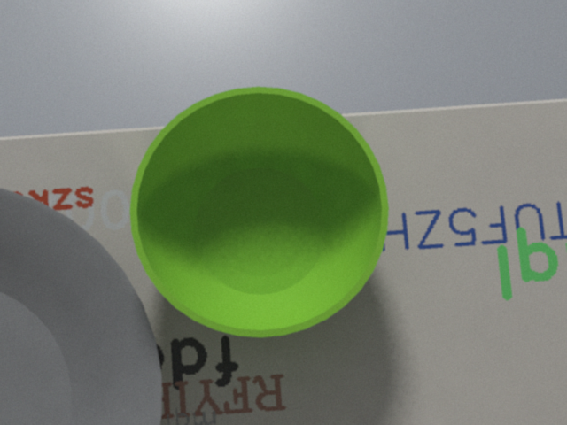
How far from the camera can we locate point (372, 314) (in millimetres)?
657

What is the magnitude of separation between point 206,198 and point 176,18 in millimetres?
1008

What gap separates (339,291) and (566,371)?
0.110m

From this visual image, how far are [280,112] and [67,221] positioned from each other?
0.348 feet

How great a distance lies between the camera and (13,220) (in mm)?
646

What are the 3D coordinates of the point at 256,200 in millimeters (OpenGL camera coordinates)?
(-12, 5, -666)

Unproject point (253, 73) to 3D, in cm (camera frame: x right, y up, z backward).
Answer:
(-3.3, 15.5, -163.1)

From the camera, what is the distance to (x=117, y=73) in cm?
162.9

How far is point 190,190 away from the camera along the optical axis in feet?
2.166

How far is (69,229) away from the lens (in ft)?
2.103

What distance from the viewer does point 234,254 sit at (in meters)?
0.659

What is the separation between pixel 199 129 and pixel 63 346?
4.50 inches

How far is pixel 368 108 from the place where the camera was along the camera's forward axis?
1.622 m

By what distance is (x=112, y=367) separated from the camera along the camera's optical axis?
25.06 inches

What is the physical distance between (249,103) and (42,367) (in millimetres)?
149

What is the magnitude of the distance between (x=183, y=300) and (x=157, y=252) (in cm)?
2.6

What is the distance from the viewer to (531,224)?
0.668 metres

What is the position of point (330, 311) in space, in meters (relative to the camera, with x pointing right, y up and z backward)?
(0.020, -0.042, -0.613)
